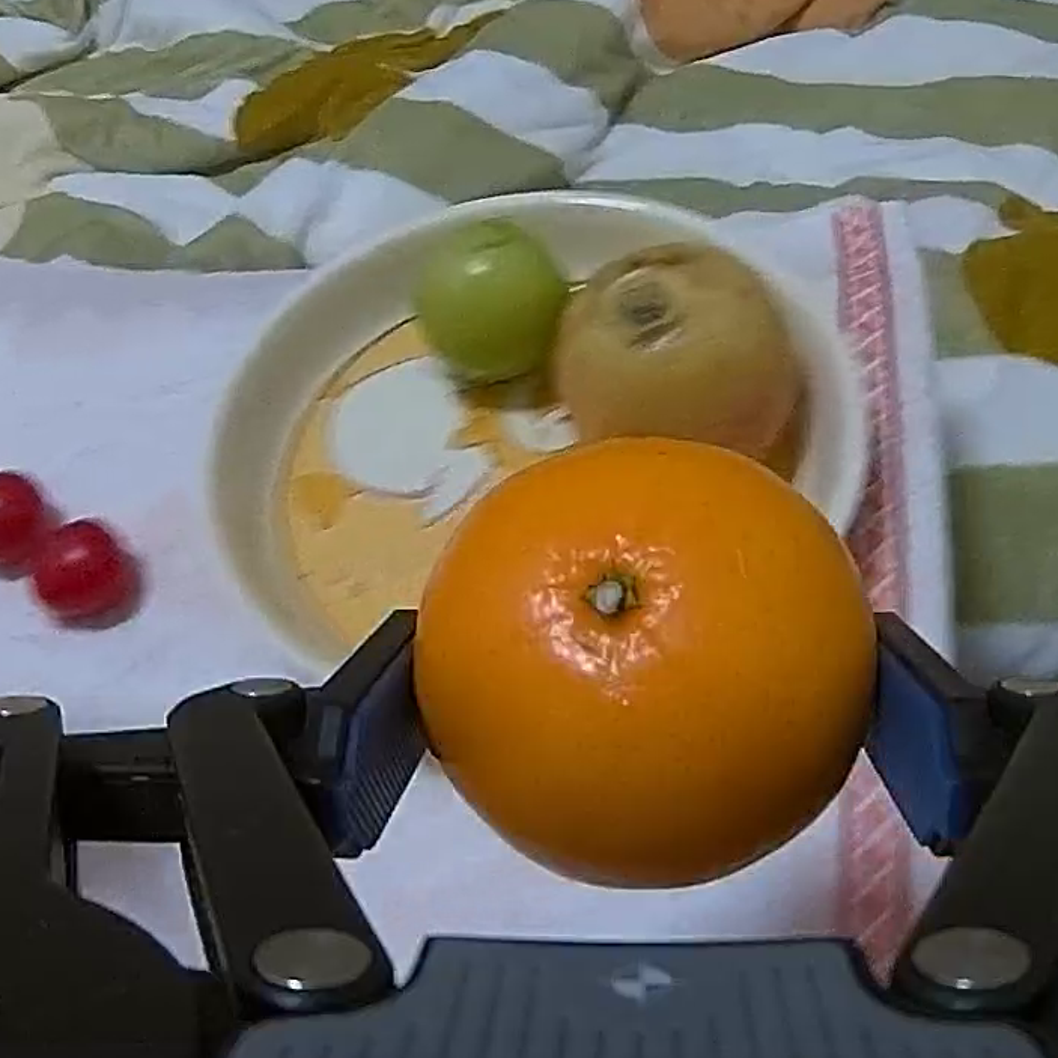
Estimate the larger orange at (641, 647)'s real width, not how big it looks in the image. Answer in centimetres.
4.9
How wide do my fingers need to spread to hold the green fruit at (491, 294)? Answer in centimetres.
4.7
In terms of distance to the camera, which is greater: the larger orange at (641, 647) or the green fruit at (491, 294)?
green fruit
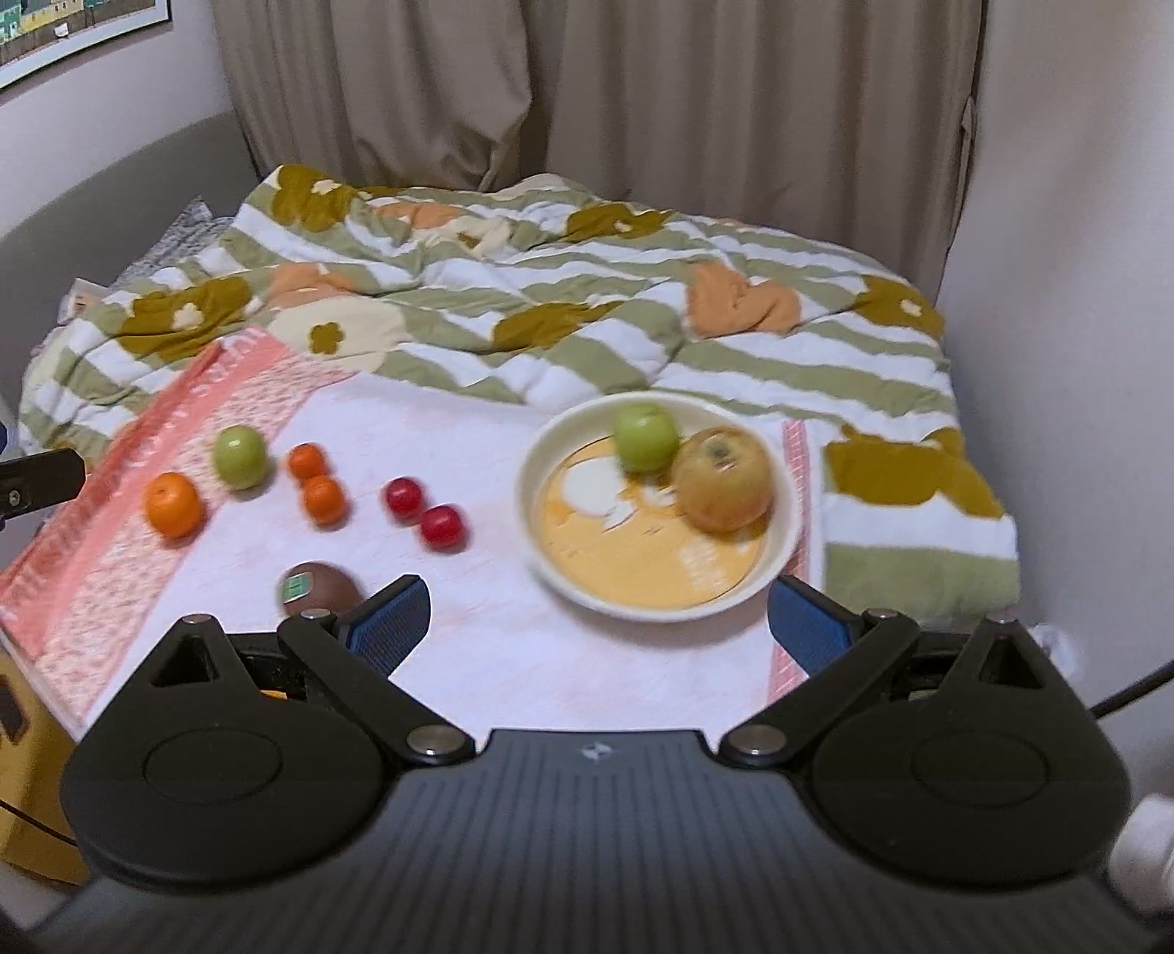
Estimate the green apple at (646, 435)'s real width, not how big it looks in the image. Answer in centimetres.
4.7
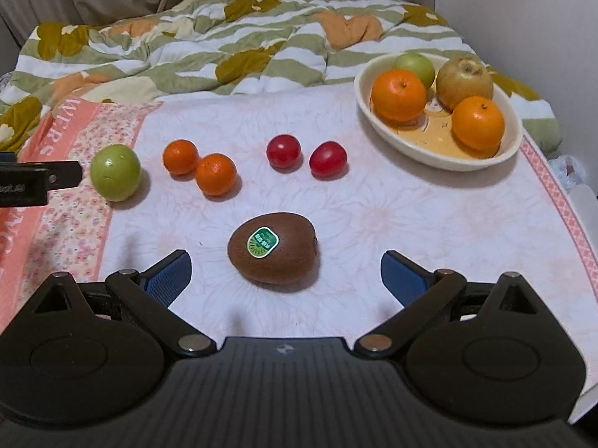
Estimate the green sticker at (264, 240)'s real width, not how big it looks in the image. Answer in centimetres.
2.1
